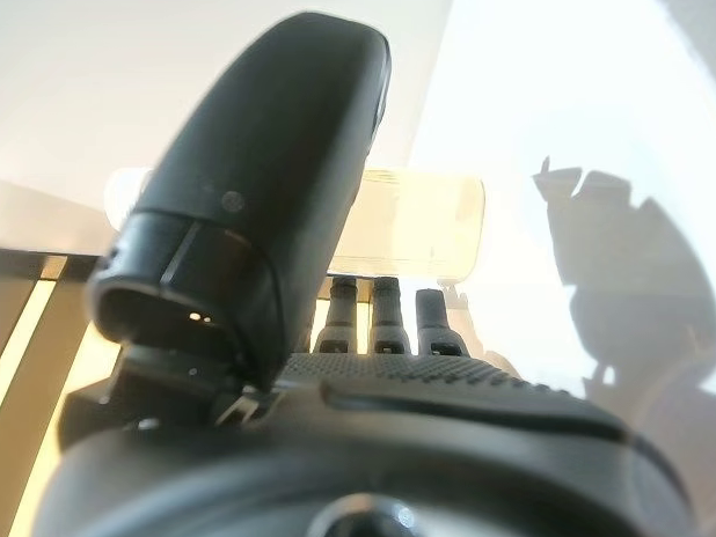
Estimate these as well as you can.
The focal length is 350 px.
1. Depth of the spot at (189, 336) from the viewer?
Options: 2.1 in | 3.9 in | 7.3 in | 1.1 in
2.1 in
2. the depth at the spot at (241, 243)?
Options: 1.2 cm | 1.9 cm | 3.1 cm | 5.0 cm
5.0 cm
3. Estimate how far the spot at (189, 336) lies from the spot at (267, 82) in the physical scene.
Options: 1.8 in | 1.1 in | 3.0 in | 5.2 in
1.8 in
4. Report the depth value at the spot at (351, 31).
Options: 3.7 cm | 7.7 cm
7.7 cm
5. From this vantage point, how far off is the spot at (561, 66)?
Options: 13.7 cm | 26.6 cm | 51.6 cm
13.7 cm
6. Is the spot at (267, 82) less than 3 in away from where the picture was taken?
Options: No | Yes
Yes
